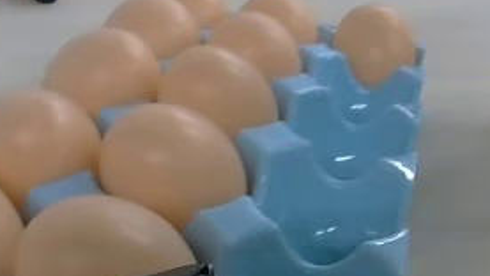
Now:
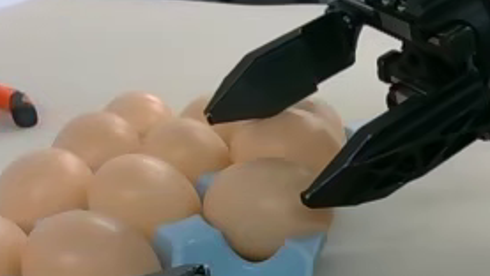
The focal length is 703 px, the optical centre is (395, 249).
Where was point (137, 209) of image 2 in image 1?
[216, 108]
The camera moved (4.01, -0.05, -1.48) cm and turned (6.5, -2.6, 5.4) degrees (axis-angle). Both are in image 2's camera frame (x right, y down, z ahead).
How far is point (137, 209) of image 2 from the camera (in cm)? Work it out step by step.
Match in image 1: (216, 108)
Lens distortion: small
Corrected for the turn = (216, 108) rotated by (-6.5, 2.6, -5.4) degrees = (244, 206)
Shift in x = 244 − 137 = 107 px
Pixels from centre = 244 − 395 = -151 px
Depth = (focal length × move right − pixels from centre × move ahead) ÷ shift = (703 × 4.01 − (-151) × (-1.48)) ÷ 107 = (2819.03 − 223.48) ÷ 107 = 2595.55 ÷ 107 = 24.3 cm
